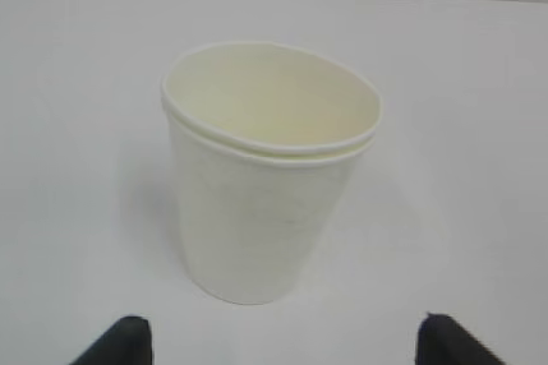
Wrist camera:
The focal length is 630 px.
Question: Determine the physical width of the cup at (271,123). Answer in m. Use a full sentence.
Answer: A grasp on the cup at (271,123) requires a jaw opening of about 0.07 meters.

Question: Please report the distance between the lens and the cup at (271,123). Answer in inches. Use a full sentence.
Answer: The cup at (271,123) has a depth from the camera of 10 inches.

